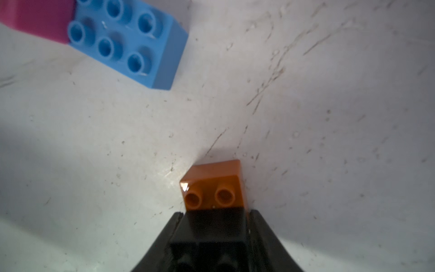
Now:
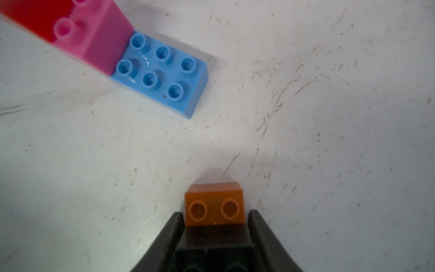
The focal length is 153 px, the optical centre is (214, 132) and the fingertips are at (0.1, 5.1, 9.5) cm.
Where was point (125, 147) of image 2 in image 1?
[110, 120]
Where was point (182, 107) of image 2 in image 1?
[148, 82]
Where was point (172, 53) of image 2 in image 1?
[127, 7]
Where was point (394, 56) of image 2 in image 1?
out of view
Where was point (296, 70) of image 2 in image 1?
[313, 14]
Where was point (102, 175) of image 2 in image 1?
[96, 146]
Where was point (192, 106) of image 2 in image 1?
[168, 75]
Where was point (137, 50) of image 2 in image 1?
[86, 6]
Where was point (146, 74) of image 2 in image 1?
[100, 41]
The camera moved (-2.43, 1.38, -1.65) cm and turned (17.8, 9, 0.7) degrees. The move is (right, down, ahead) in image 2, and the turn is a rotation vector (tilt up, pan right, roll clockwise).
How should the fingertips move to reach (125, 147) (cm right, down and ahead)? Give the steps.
In image 1: (110, 120)
Lens distortion: small
With the camera's turn undone = (110, 120) rotated by (-17.8, -9, -0.7) degrees = (67, 172)
Disparity in x = 67 - 125 = -58 px
Pixels from centre = 67 - 214 = -147 px
Depth = (focal length × move right - pixels from centre × move ahead) / disparity = (153 × (-2.43) - (-147) × (-1.65)) / (-58) = (-371.79 - 242.55) / (-58) = -614.34 / (-58) = 10.6 cm
Right of the camera = (x - centre x) × depth / focal length = (125 - 214) × 10.6 / 153 = -6.2 cm
Down from the camera = (y - centre y) × depth / focal length = (147 - 132) × 10.6 / 153 = 1.0 cm
From the fingertips = (right, down, depth) - fingertips = (-6.2, 1.0, 10.6) - (0.1, 5.1, 9.5) = (-6.3, -4.1, 1.1) cm
Is that point where the fingertips would close? no
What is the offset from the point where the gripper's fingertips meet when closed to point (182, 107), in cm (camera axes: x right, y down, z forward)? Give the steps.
In image 1: (148, 82)
Lens distortion: small
With the camera's turn undone = (148, 82) rotated by (-17.8, -9, -0.7) degrees = (121, 130)
Disparity in x = 121 - 182 = -61 px
Pixels from centre = 121 - 214 = -93 px
Depth = (focal length × move right - pixels from centre × move ahead) / disparity = (153 × (-2.43) - (-93) × (-1.65)) / (-61) = (-371.79 - 153.45) / (-61) = -525.24 / (-61) = 8.6 cm
Right of the camera = (x - centre x) × depth / focal length = (182 - 214) × 8.6 / 153 = -1.8 cm
Down from the camera = (y - centre y) × depth / focal length = (107 - 132) × 8.6 / 153 = -1.4 cm
From the fingertips = (right, down, depth) - fingertips = (-1.8, -1.4, 8.6) - (0.1, 5.1, 9.5) = (-1.9, -6.5, -0.9) cm
Is that point where the fingertips would close? no
